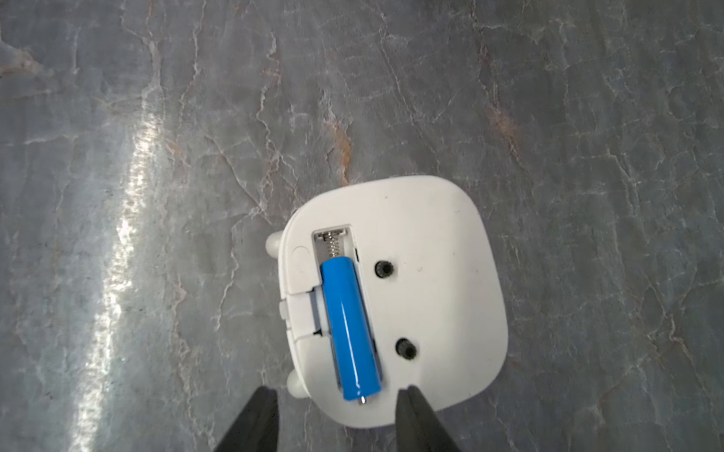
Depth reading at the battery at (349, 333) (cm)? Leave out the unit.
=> 11.9
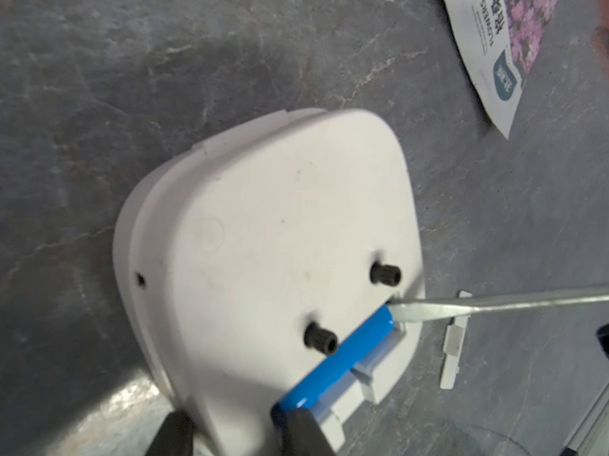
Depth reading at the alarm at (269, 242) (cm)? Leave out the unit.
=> 8.6
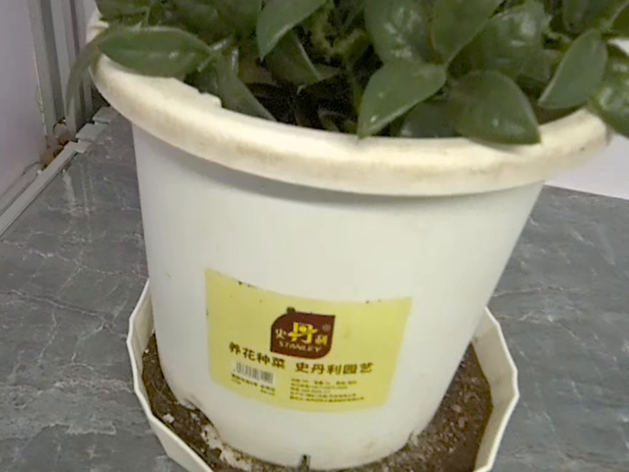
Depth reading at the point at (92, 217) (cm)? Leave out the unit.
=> 34.5
